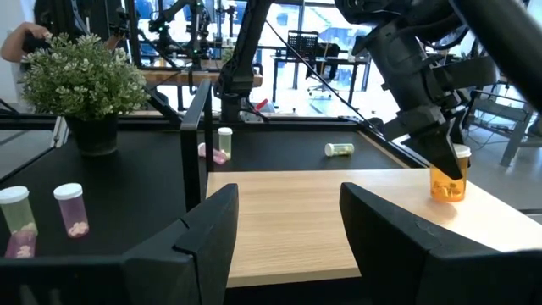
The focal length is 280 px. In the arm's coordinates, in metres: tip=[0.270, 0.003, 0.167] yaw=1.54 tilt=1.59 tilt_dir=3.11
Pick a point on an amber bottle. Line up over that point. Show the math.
Amber bottle: at (447, 190)
Going straight down, the gripper lands: below the picture
Error right in the picture ≈ 0.224 m
Error up in the picture ≈ 0.218 m
Picture right, in the arm's axes = (cos(yaw), sin(yaw)) = (cos(1.54), sin(1.54)) = (0.031, 1.000)
Picture up, in the arm's axes = (-sin(yaw), cos(yaw)) = (-1.000, 0.031)
Move = error right × picture right + error up × picture up = 0.224 × (0.031, 1.000) + 0.218 × (-1.000, 0.031) = (-0.211, 0.231) m
Goal = tip + move = (0.270, 0.003) + (-0.211, 0.231) = (0.059, 0.234) m
Length of the move = √((-0.211)² + 0.231²) = 0.313 m
Lined up before the move (within 0.02 m)? 0.313 ≥ 0.02, so no
